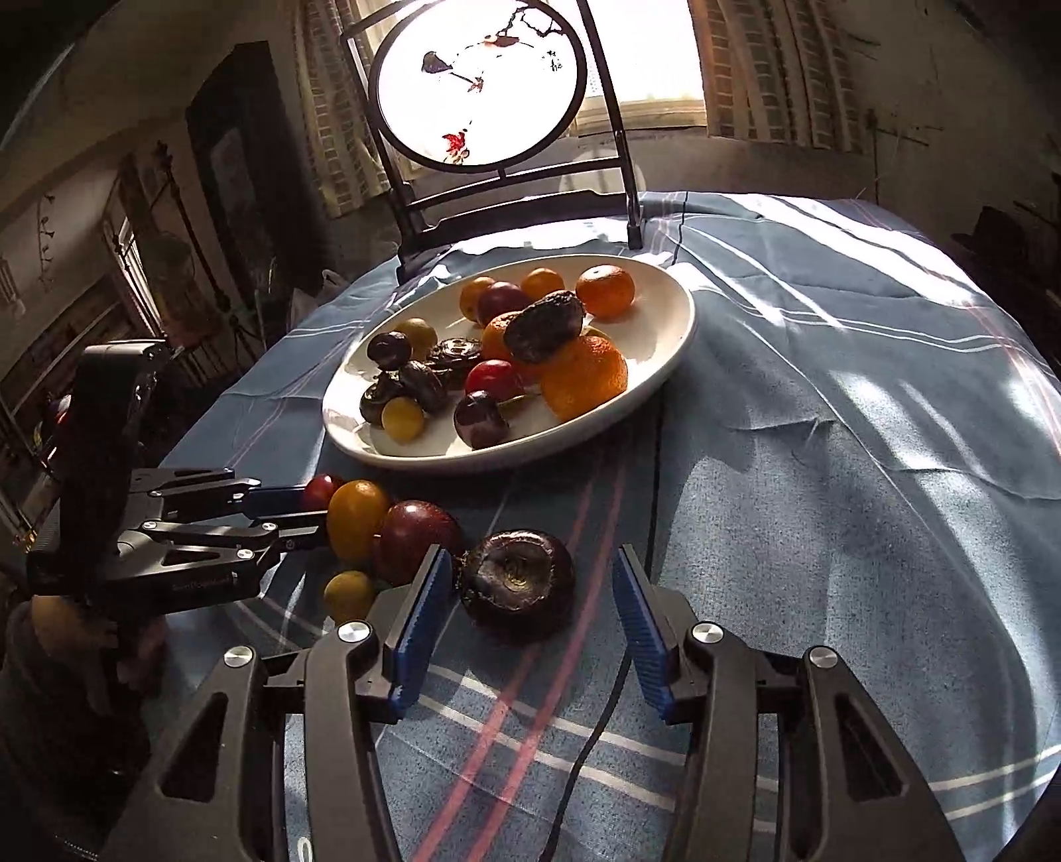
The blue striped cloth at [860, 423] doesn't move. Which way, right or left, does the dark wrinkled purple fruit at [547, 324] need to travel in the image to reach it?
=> right
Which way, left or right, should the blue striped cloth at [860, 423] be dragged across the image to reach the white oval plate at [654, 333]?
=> left
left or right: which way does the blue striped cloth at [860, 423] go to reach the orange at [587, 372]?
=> left
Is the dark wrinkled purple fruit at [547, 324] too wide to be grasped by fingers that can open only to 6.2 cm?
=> no
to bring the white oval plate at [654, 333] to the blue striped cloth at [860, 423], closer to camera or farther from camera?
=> closer
